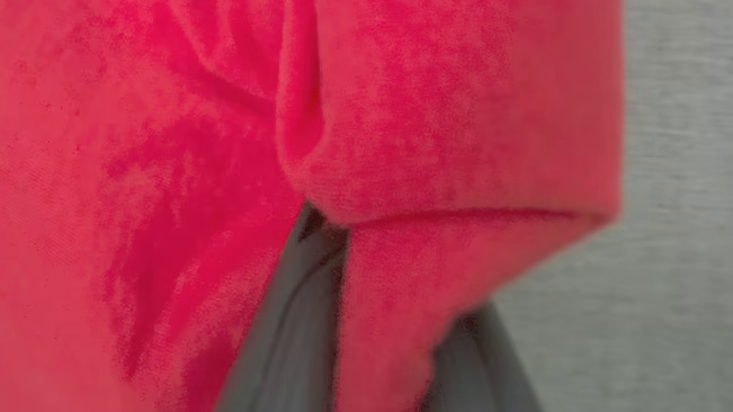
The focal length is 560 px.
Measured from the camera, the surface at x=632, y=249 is 148 mm away.
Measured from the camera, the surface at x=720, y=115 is 142 mm away.
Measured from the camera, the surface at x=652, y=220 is 146 mm away.
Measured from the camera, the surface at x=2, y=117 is 119 mm away.
